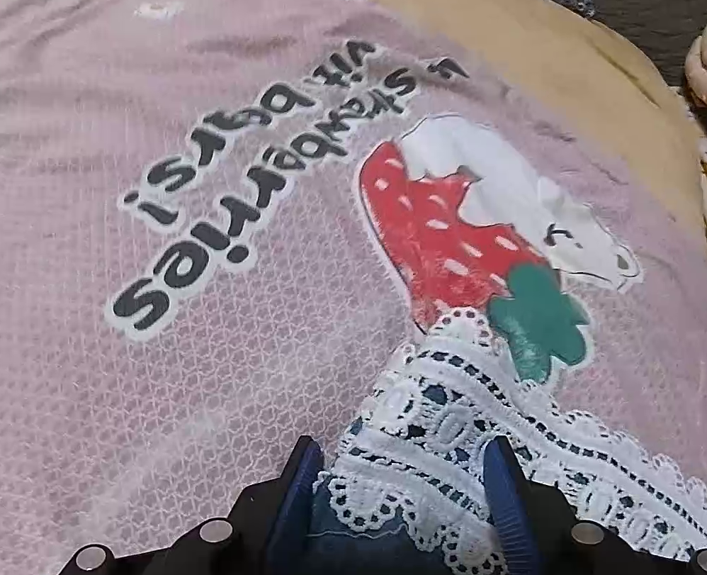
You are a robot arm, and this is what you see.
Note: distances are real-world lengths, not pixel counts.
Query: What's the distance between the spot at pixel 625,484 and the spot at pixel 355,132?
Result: 0.173 meters
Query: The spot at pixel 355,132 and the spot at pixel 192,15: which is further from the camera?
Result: the spot at pixel 192,15
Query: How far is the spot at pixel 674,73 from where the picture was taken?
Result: 0.811 meters
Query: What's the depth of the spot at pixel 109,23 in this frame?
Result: 0.201 meters
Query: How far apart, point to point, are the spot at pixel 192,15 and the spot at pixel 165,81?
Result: 0.082 meters
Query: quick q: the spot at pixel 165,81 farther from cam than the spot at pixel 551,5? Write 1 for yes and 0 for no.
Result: 0
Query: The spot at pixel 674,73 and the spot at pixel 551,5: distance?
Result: 0.475 meters
